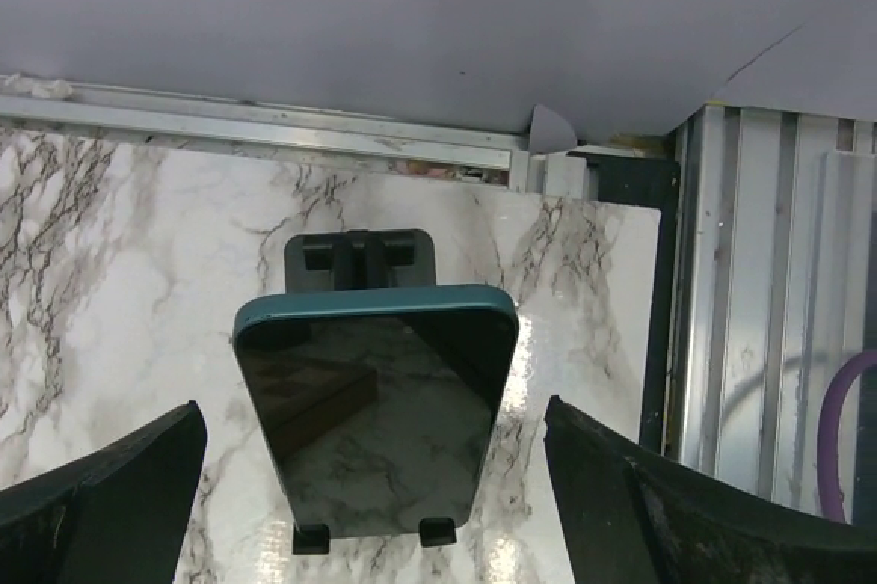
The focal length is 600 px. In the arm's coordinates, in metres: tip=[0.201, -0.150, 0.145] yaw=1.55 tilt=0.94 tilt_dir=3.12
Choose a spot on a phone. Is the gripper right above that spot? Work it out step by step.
Phone: at (375, 385)
Where the gripper would land: (375, 416)
Gap right in the picture: about 0.000 m
Gap up in the picture: about 0.009 m
Picture right, in the arm's axes = (cos(yaw), sin(yaw)) = (cos(1.55), sin(1.55)) = (0.021, 1.000)
Picture up, in the arm's axes = (-sin(yaw), cos(yaw)) = (-1.000, 0.021)
Move = gap right * picture right + gap up * picture up = 0.000 * (0.021, 1.000) + 0.009 * (-1.000, 0.021) = (-0.009, 0.000) m
Goal = tip + move = (0.201, -0.150) + (-0.009, 0.000) = (0.192, -0.150) m
Distance to move = sqrt((-0.009)^2 + 0.000^2) = 0.009 m
Lined up (within 0.02 m)? 0.009 < 0.02, so yes
